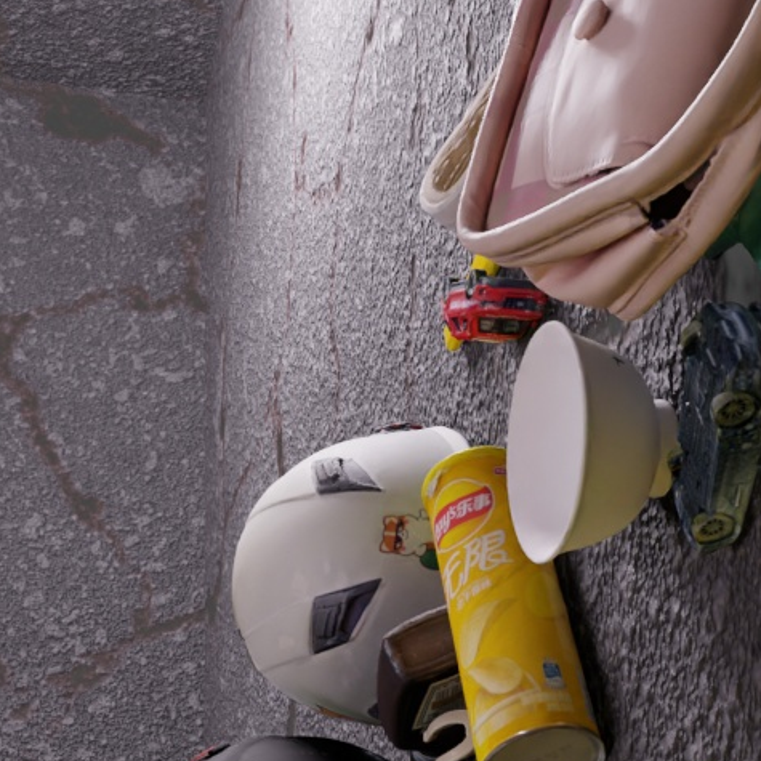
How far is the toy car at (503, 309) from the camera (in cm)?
95.2
